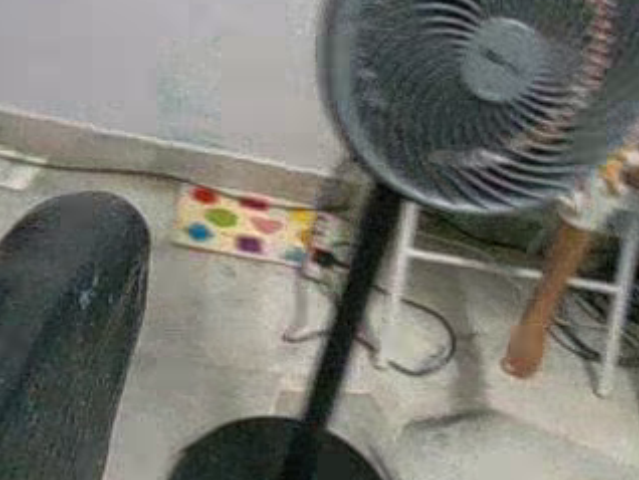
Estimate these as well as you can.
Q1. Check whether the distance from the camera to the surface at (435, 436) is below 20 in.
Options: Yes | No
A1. No

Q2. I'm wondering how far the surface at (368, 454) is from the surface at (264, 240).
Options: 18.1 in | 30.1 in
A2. 18.1 in

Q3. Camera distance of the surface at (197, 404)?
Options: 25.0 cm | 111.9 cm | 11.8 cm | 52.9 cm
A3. 111.9 cm

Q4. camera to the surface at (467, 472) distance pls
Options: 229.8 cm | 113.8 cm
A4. 113.8 cm

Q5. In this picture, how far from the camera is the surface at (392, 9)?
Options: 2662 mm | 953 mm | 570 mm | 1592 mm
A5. 570 mm

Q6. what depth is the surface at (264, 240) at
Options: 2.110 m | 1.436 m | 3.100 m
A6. 1.436 m

